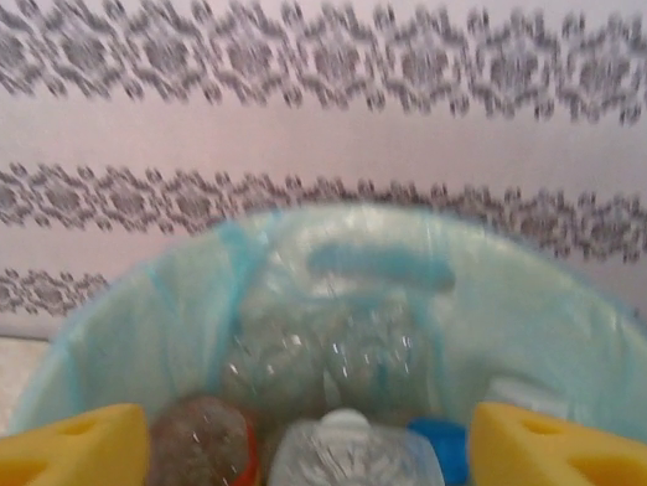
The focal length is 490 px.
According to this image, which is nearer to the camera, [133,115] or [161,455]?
[161,455]

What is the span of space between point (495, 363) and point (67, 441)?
257 millimetres

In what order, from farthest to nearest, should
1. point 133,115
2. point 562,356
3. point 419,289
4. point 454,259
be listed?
1. point 133,115
2. point 419,289
3. point 454,259
4. point 562,356

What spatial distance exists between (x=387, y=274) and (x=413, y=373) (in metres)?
0.072

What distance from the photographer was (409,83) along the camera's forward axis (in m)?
0.343

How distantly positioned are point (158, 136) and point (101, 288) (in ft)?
0.682

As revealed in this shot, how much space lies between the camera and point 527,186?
0.394 metres

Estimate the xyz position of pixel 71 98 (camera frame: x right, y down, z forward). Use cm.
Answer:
(-19.2, -11.0, 36.2)

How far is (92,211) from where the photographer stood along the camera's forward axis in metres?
0.435

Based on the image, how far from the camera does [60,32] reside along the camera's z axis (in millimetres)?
329

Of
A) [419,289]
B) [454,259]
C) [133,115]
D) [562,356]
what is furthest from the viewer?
[133,115]

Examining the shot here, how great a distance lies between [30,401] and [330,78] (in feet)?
0.874

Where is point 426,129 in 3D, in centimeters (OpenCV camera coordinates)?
(7.7, -8.4, 36.6)

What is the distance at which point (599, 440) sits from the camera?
0.075 m

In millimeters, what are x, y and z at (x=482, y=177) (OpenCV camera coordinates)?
(126, -52, 391)

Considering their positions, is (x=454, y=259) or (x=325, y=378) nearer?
(x=454, y=259)

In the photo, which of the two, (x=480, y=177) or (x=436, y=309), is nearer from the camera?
(x=436, y=309)

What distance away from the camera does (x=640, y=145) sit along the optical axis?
36.5cm

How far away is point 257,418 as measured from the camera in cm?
28.5

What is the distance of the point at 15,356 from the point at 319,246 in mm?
448

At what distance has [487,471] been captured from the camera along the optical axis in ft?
0.288

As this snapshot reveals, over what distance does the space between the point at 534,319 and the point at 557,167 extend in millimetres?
172

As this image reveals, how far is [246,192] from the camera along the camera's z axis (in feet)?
1.357
